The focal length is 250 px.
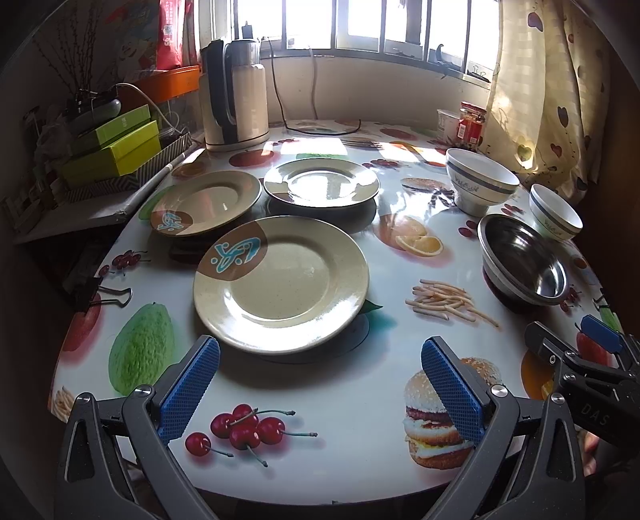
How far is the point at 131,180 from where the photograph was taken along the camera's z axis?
33.8 centimetres

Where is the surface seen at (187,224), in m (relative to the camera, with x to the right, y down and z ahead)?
(-0.150, -0.050, 0.250)

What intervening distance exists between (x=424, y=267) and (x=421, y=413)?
0.447 ft

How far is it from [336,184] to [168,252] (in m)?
0.224

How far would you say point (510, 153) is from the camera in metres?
0.489

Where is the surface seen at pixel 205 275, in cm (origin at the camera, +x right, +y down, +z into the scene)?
(-9.8, 0.6, 19.9)

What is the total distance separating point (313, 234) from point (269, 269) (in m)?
0.056

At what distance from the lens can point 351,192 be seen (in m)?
0.295

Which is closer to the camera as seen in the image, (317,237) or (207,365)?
(207,365)

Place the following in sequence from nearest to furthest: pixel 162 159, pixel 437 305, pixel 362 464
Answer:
pixel 362 464 < pixel 437 305 < pixel 162 159

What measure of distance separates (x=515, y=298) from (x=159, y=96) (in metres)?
0.745

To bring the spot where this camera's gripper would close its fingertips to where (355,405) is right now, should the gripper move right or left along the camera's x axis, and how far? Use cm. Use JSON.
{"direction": "right", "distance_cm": 2.4}

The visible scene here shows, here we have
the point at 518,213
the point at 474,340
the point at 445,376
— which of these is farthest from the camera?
the point at 518,213

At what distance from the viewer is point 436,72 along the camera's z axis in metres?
0.496

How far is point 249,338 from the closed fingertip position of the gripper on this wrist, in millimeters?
58

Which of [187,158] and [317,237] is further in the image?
[187,158]

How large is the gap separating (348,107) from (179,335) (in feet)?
2.352

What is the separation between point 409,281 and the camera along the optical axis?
210 millimetres

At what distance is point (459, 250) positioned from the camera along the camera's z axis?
0.239 metres

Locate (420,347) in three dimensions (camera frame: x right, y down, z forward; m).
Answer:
(0.076, 0.059, 0.167)

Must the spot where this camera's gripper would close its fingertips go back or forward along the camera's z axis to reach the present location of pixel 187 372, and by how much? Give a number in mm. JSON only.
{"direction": "back", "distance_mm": 54}

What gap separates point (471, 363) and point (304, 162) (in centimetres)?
32.9

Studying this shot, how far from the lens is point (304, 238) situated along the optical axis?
9.30 inches

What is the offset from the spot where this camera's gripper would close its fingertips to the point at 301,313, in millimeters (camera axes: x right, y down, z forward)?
(-13, -1, 53)

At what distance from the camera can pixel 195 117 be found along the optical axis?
57.4cm

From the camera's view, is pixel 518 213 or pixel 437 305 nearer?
pixel 437 305

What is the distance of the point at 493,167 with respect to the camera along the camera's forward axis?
0.899 ft
